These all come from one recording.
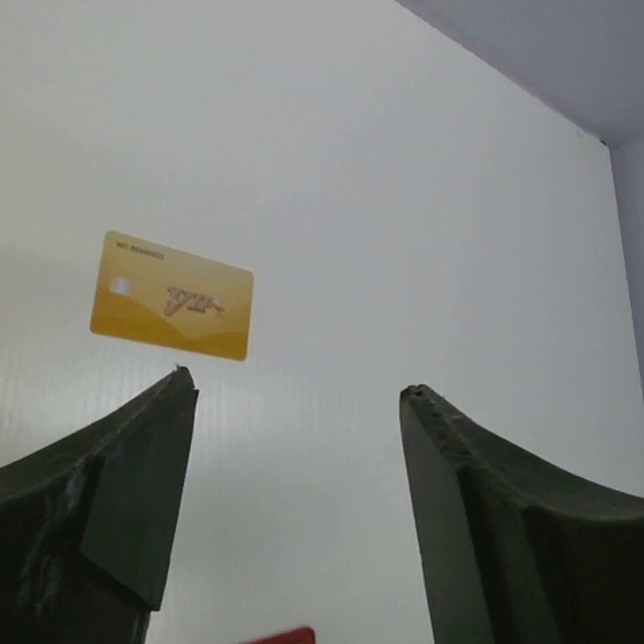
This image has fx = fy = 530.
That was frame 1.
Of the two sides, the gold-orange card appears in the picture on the left.
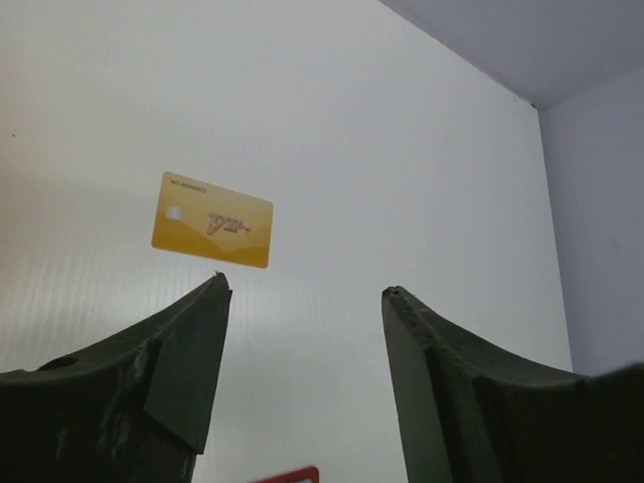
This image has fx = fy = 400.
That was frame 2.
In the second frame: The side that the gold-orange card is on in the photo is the left.
